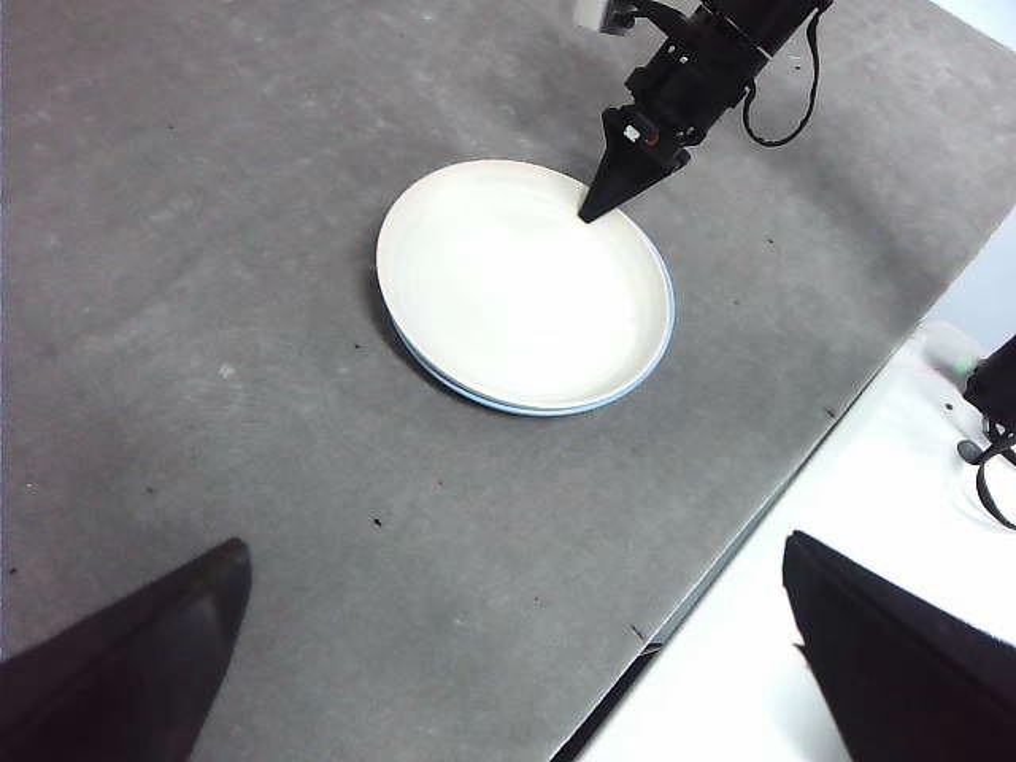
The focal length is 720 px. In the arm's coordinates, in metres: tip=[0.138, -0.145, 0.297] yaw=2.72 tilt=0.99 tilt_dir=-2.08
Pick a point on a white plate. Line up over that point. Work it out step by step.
White plate: pixel (516, 286)
Going straight down, the gripper lands: below the picture
Error right in the picture ≈ 0.030 m
Error up in the picture ≈ 0.304 m
Picture right, in the arm's axes = (cos(yaw), sin(yaw)) = (cos(2.72), sin(2.72)) = (-0.912, 0.409)
Picture up, in the arm's axes = (-sin(yaw), cos(yaw)) = (-0.409, -0.912)
Move = error right × picture right + error up × picture up = 0.030 × (-0.912, 0.409) + 0.304 × (-0.409, -0.912) = (-0.152, -0.265) m
New position = tip + move = (0.138, -0.145) + (-0.152, -0.265) = (-0.014, -0.410) m
Length of the move = √((-0.152)² + (-0.265)²) = 0.305 m
Already lined up (within 0.02 m)? 0.305 ≥ 0.02, so no
